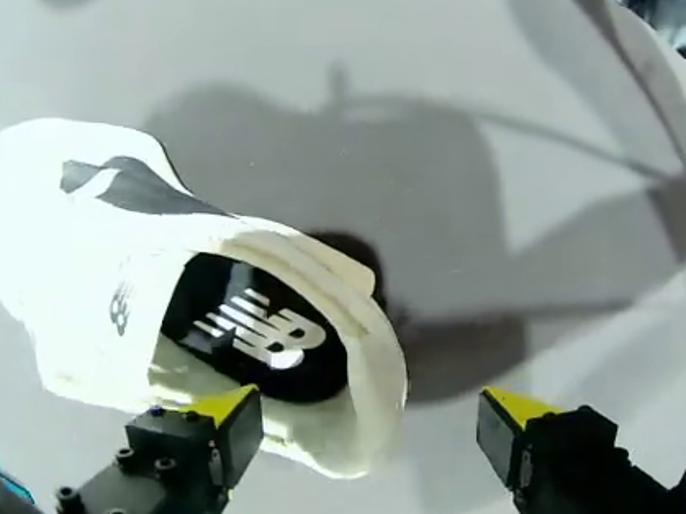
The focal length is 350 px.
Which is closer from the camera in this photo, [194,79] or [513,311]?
[194,79]

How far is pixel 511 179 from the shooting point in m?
0.213

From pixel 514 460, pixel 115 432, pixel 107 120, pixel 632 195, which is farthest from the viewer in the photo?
pixel 632 195

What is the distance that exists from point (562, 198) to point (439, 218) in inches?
4.13

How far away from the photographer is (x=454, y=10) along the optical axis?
0.196 metres

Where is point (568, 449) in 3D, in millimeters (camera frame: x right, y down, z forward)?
(55, 49, 63)

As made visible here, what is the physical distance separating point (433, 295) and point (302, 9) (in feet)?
0.691

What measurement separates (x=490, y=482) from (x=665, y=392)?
27.4 cm

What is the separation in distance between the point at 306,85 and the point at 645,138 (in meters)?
0.316

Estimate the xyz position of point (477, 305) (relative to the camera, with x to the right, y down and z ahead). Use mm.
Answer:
(90, 33, 219)

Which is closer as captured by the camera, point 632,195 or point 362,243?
point 362,243

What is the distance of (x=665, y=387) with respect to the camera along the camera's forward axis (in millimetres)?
262

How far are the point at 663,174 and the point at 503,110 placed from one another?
0.216 metres

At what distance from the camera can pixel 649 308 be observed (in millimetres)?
243

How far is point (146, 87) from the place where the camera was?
0.181 metres

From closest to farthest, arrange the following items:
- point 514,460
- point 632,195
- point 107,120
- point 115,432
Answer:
point 514,460 < point 107,120 < point 115,432 < point 632,195

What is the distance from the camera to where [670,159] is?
23.3 centimetres

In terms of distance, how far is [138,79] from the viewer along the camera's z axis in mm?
179

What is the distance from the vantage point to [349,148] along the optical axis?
0.200 meters

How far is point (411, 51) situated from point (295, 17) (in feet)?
0.265

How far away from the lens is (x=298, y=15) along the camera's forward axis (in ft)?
0.613

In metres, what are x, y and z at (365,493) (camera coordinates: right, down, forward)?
(0.013, 0.184, 0.225)

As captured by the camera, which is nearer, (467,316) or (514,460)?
(514,460)
